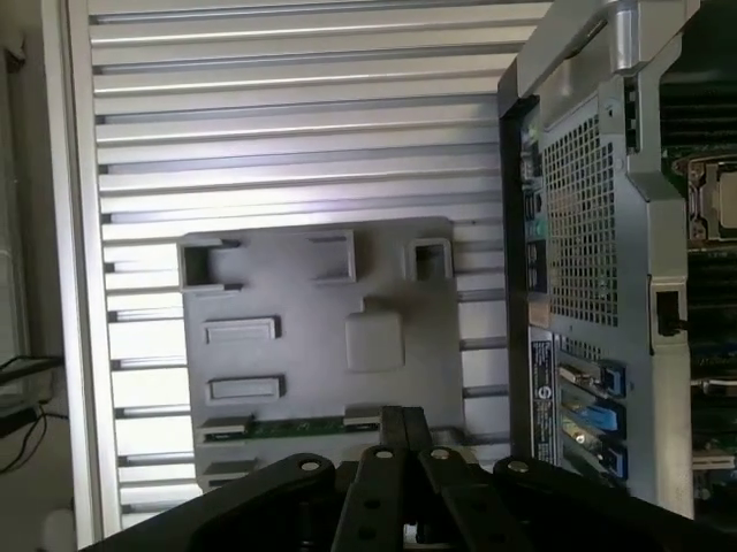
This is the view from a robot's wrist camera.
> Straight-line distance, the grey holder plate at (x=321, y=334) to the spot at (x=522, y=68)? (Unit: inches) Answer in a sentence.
The 3D distance between the grey holder plate at (x=321, y=334) and the spot at (x=522, y=68) comes to 9.4 inches.
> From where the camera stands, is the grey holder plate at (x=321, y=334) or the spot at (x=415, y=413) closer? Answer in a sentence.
Between the grey holder plate at (x=321, y=334) and the spot at (x=415, y=413), the one closer to the camera is the spot at (x=415, y=413).
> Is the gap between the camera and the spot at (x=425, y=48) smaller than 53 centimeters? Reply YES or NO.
YES
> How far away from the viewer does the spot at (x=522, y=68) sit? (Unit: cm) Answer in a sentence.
The spot at (x=522, y=68) has a depth from the camera of 30.0 centimeters.
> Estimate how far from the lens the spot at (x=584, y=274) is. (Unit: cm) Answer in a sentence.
In camera coordinates, the spot at (x=584, y=274) has a depth of 25.7 centimeters.
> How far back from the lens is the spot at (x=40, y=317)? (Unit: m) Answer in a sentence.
The spot at (x=40, y=317) lies at roughly 1.174 meters from the camera.
